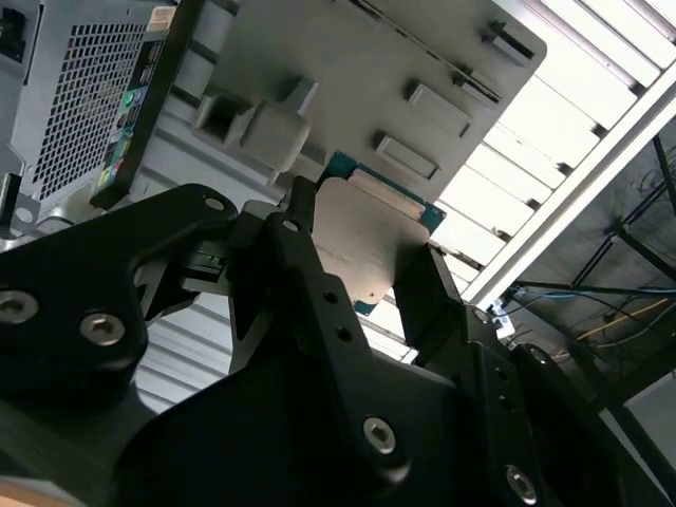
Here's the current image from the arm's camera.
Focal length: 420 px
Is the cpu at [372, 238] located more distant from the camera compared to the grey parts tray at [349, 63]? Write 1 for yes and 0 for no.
0
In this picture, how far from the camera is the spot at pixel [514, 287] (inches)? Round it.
~54 in
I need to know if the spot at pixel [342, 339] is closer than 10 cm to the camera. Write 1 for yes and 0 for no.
1
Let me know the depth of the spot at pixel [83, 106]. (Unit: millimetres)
~245 mm
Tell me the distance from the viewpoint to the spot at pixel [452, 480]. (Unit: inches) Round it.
~3 in
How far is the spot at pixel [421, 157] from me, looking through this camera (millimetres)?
~351 mm
